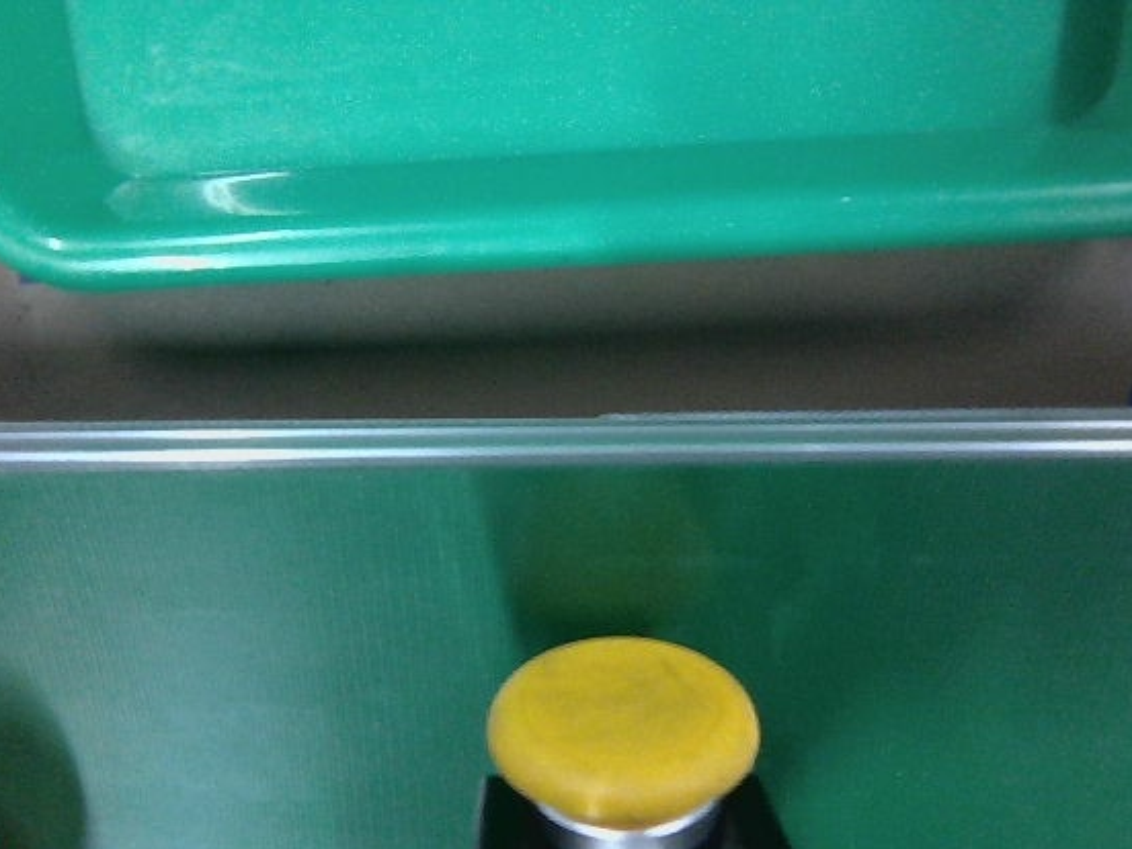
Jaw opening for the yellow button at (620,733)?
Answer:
Roughly 1.6 inches.
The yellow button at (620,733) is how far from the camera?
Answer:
Roughly 5.5 inches.
